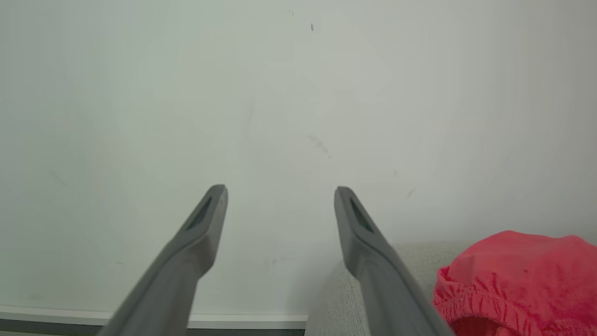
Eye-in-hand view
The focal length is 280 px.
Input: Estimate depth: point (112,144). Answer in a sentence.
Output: I'd say 37.8 centimeters.
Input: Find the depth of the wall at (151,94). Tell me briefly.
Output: Close to 35.7 centimeters.
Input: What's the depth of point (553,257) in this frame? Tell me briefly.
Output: About 20.1 centimeters from the camera.
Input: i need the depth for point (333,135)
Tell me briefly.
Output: Approximately 40.9 centimeters.
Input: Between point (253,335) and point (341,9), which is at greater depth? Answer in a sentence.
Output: The farther one is point (253,335).
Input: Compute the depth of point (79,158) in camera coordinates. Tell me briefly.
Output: 38.2 centimeters.
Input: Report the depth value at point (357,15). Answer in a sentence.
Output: I'd say 34.6 centimeters.
